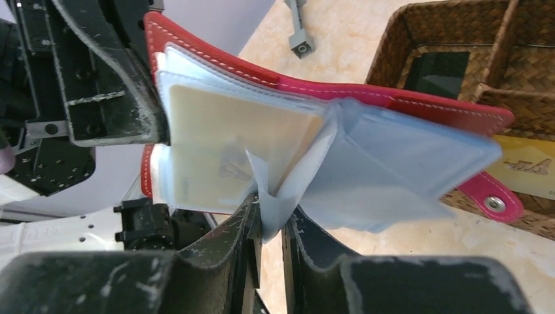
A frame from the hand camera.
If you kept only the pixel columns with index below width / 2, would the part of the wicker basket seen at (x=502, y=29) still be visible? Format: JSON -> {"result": "no"}
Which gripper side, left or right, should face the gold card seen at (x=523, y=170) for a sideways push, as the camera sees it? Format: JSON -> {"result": "right"}
